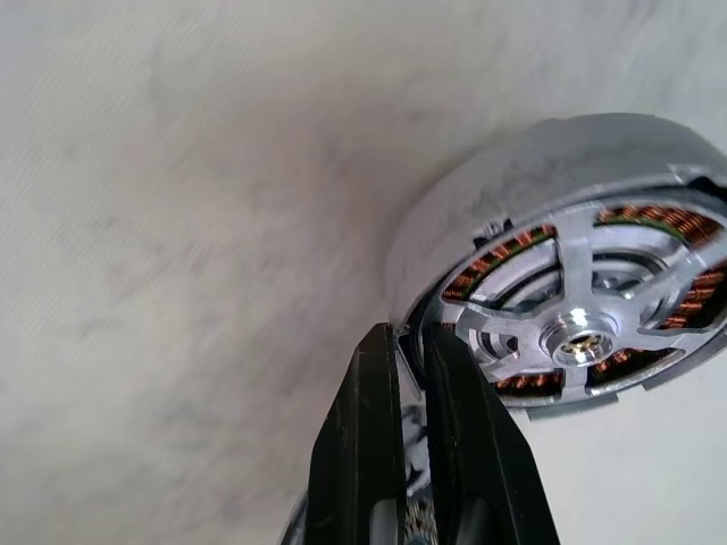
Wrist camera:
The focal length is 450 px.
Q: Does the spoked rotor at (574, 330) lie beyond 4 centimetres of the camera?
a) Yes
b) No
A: a) Yes
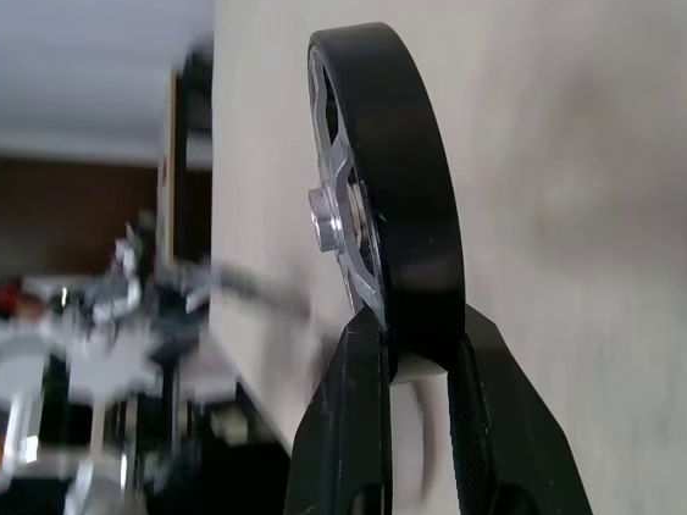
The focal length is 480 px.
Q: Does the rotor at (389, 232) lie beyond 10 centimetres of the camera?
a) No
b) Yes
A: a) No
